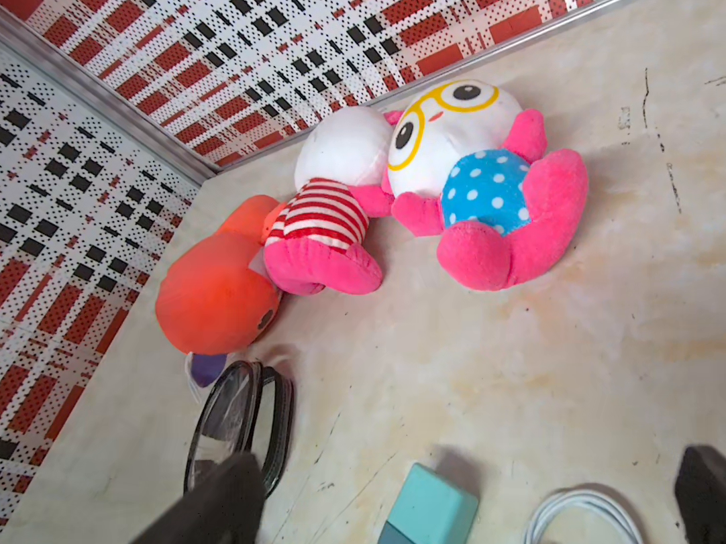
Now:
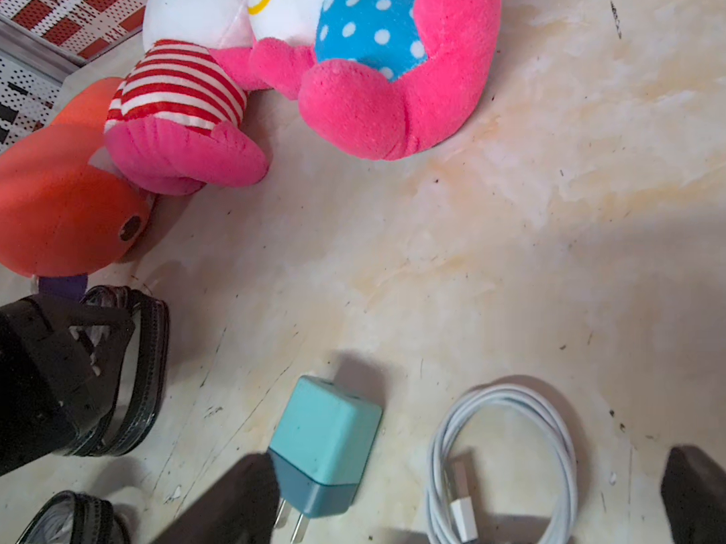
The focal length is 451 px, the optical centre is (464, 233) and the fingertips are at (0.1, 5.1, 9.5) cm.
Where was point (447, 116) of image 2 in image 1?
[541, 262]
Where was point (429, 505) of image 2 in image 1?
out of view
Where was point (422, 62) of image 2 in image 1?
[526, 223]
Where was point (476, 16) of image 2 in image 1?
[570, 196]
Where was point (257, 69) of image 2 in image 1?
[396, 212]
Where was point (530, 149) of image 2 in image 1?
[606, 293]
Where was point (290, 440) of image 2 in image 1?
[406, 516]
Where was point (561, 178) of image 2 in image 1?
[632, 321]
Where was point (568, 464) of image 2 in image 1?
out of view
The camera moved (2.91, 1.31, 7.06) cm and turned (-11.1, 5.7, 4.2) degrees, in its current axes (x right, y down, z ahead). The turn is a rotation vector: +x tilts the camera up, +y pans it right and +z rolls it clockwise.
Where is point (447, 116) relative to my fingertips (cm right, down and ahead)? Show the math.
Same point in image 1: (541, 262)
Lens distortion: small, but non-square pixels can throw off triangulation
Depth by eye: about 23.3 cm
Right of the camera: about -0.9 cm
Down from the camera: about -5.6 cm
Offset = (right, down, depth) - fingertips = (-0.9, -5.6, 23.3) - (0.1, 5.1, 9.5) = (-1.0, -10.7, 13.8) cm
Between the fingers? no
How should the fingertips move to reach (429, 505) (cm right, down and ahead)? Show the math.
Same point in image 1: out of view, so can't triangulate
Depth by eye: about 18.6 cm
Right of the camera: about -1.5 cm
Down from the camera: about 10.5 cm
Offset = (right, down, depth) - fingertips = (-1.5, 10.5, 18.6) - (0.1, 5.1, 9.5) = (-1.6, 5.4, 9.1) cm
Between the fingers? no
